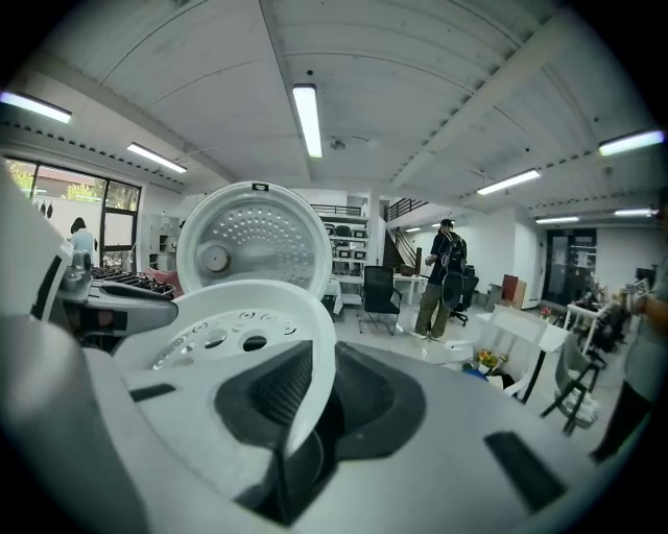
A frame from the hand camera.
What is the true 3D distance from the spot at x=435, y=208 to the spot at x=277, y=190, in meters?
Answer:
My estimate is 5.734 m.
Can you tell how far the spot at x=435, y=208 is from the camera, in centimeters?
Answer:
Depth: 429.7 cm.
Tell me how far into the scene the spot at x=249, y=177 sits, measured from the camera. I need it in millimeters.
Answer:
About 3314 mm.
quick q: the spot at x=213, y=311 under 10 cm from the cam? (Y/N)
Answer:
N.
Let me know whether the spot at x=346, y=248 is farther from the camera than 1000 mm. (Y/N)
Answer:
Y.
